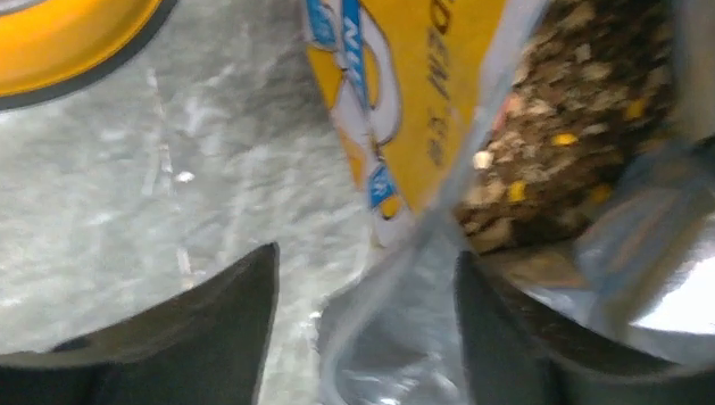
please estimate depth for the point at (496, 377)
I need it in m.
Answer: 0.091
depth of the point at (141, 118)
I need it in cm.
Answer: 26.7
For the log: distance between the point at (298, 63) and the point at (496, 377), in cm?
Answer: 25.3
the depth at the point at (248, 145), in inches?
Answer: 11.9
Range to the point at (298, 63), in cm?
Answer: 30.6
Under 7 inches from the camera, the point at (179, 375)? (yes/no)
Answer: yes
